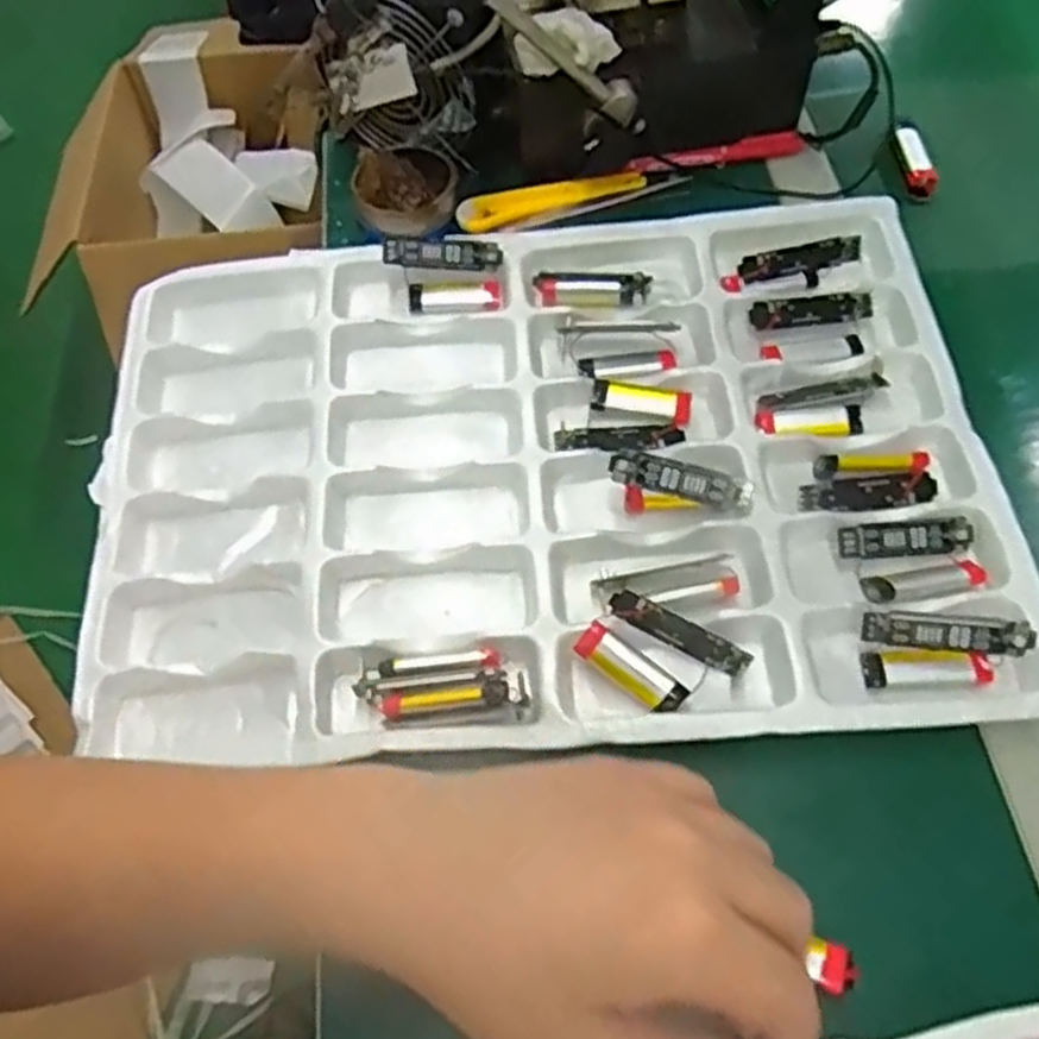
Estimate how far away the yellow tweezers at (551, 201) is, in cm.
58.4
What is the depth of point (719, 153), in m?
0.594
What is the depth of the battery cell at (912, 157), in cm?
59.6
